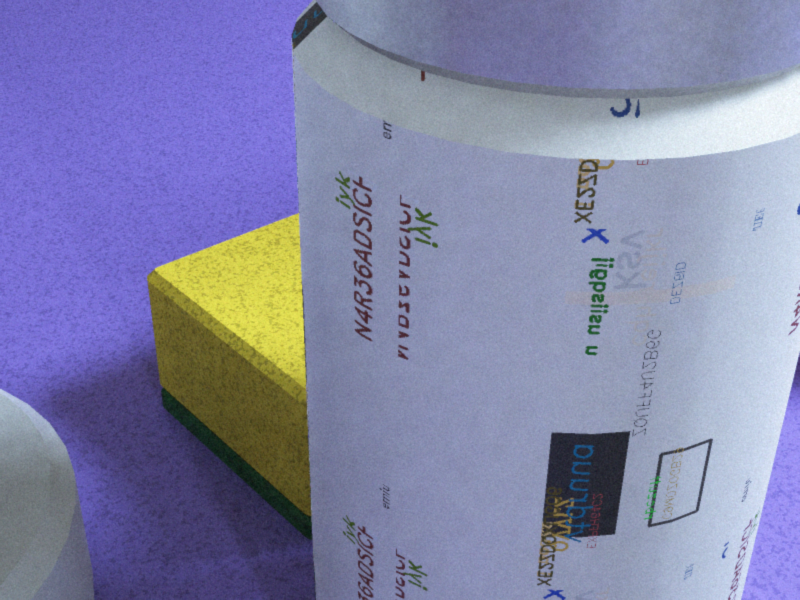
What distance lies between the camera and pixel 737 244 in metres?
0.142

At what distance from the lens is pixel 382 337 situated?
0.513 feet

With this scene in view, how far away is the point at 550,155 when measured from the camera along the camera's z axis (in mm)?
132

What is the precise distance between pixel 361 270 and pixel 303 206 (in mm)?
18

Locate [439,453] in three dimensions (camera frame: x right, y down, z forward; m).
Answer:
(0.005, 0.020, 0.160)

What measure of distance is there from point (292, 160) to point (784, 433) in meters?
0.195

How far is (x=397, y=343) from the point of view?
6.09 inches

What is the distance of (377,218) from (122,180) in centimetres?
26.8

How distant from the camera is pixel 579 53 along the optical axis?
0.420 ft

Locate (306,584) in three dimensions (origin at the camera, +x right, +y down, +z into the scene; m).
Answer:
(-0.019, 0.059, 0.249)

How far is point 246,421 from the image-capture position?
26.1cm

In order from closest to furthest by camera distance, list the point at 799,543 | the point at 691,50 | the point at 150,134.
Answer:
1. the point at 691,50
2. the point at 799,543
3. the point at 150,134

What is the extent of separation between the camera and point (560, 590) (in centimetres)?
16.8

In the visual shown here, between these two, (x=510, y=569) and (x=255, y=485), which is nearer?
(x=510, y=569)

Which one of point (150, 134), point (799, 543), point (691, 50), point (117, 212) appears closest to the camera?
point (691, 50)

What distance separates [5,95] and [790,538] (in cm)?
33.1

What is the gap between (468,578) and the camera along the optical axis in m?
0.170

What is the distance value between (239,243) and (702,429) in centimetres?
15.4

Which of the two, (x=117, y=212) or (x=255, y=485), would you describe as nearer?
(x=255, y=485)

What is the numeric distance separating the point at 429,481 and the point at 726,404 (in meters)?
0.041

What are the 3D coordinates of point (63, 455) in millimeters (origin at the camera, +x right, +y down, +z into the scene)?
(-66, 30, 234)

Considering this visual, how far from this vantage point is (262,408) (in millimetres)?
253

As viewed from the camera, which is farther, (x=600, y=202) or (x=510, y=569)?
(x=510, y=569)
